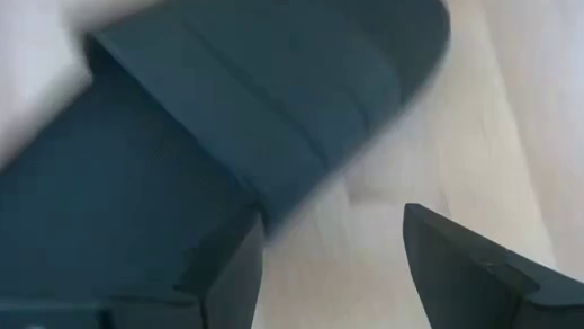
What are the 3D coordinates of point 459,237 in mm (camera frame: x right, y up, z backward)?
(36, -15, -77)

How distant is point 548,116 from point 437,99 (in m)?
0.064

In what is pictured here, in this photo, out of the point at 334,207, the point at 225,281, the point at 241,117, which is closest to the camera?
the point at 225,281

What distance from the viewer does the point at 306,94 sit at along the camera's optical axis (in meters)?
0.138

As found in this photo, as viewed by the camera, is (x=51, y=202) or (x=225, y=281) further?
(x=51, y=202)

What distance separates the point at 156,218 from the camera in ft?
0.450

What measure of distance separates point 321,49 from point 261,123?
0.042 metres

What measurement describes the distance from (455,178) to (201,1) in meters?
0.144

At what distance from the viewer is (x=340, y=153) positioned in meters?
0.137

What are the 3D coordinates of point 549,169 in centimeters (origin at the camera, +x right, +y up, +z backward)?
(13.7, -0.3, -18.7)

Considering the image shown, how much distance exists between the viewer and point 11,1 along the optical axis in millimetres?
190

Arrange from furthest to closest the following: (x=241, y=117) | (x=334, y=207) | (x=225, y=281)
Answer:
(x=334, y=207)
(x=241, y=117)
(x=225, y=281)

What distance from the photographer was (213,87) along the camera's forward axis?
0.133 m

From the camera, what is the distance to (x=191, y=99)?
130 millimetres

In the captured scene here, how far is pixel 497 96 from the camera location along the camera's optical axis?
19.3 centimetres

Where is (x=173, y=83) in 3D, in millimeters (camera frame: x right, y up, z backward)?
(-41, 28, -131)

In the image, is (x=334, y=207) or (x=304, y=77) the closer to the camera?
(x=304, y=77)

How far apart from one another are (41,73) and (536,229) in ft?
0.851

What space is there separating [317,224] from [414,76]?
8.1 cm

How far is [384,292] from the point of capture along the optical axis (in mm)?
171

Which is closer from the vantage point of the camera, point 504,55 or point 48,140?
point 48,140

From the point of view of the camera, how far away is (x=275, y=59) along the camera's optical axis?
14.1cm

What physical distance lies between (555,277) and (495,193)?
5.37 inches
